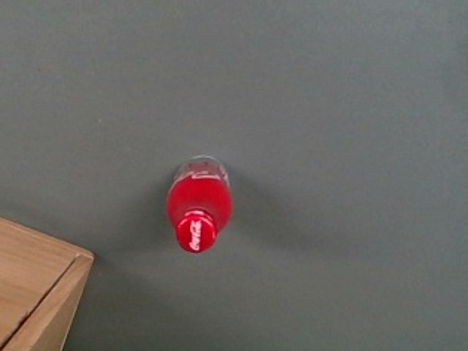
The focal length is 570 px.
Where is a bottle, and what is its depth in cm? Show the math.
Pixel: (199, 194)
Edge pixels: (167, 204), (231, 204)
Apparent size = 231 − 167 = 64 px
Actual size ≈ 5.1 cm
Depth = focal length × actual size ÷ apparent size = 570 × 5.1 ÷ 64 = 45.4 cm
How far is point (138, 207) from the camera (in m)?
0.568
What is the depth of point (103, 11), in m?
0.528
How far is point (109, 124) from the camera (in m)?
0.551
